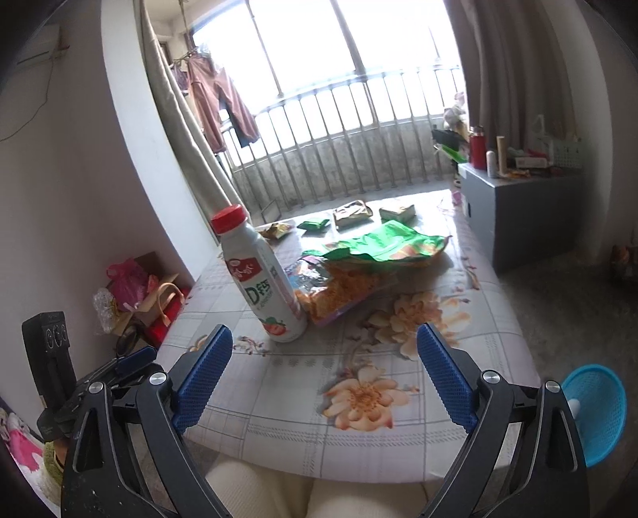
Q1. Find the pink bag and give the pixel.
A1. column 128, row 279

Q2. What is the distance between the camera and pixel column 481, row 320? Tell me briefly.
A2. 9.9 inches, roughly.

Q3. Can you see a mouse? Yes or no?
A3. no

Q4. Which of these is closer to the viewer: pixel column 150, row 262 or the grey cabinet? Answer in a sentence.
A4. The grey cabinet is in front.

